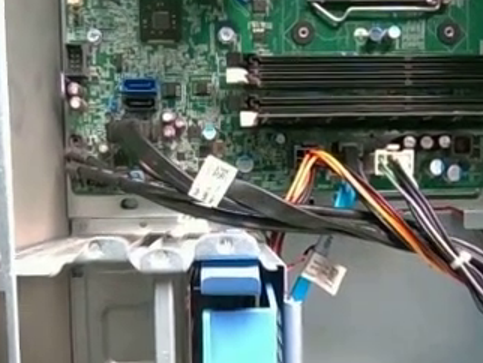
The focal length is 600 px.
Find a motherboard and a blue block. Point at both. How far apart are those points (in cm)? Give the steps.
Motherboard: at (267, 15), depth ≈ 29.7 cm
Blue block: at (240, 338), depth ≈ 16.7 cm
Offset across the image ≈ 14.0 cm
Depth offset = 29.7 − 16.7 = 13.0 cm
Distance = √(offset across the image² + depth offset²) = √(14.0² + 13.0²) = 19.1 cm
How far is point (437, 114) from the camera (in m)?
0.277
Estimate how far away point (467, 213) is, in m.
0.317
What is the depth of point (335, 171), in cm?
26.7
